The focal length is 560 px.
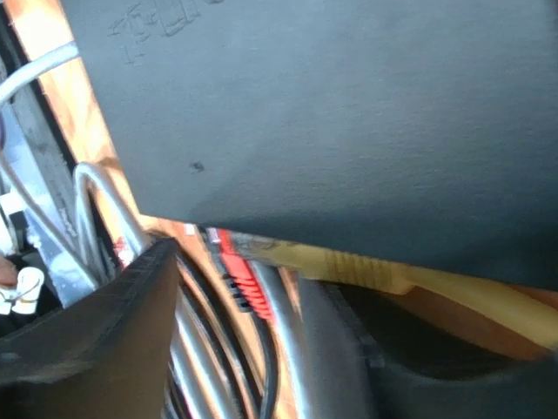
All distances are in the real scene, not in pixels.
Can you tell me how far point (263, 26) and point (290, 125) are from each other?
16 mm

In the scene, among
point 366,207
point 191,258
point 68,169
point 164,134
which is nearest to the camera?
point 366,207

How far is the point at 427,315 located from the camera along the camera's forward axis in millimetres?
114

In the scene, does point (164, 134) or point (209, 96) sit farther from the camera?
point (164, 134)

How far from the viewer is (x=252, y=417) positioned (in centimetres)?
23.6

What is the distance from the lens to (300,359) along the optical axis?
0.544 ft

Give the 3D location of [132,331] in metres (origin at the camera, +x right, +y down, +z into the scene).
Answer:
(-0.023, 0.019, 0.089)

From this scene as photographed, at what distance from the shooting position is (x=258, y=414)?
0.764ft

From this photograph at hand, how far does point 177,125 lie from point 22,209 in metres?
0.830

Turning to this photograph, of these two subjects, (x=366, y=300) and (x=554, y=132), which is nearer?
(x=554, y=132)

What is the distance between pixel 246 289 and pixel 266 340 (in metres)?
0.028

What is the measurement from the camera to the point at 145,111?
14.1cm

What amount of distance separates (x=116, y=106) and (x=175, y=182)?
0.115 ft

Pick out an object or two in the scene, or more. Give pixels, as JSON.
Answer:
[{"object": "yellow plug", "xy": [351, 266]}, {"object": "red plug", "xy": [235, 266]}]

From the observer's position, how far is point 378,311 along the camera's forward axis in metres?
0.096

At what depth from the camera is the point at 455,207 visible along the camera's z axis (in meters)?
0.066

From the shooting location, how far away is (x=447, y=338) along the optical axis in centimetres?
8.4

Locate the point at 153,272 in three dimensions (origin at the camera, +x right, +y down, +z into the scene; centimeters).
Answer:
(-2.6, 1.3, 11.5)
